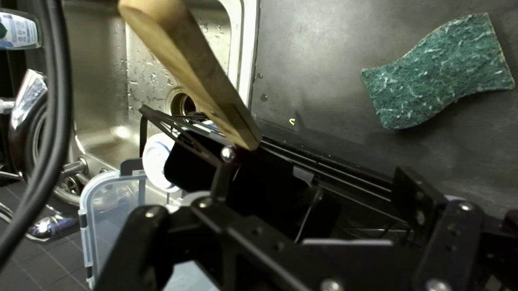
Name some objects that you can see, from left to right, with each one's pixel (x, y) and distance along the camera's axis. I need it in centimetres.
- dish soap bottle: [19, 30]; 67.5 cm
- clear plastic container: [107, 200]; 38.4 cm
- stainless steel sink: [114, 74]; 78.2 cm
- white round lid: [158, 148]; 32.9 cm
- wooden handled utensil: [167, 28]; 10.9 cm
- green scouring sponge: [463, 56]; 25.7 cm

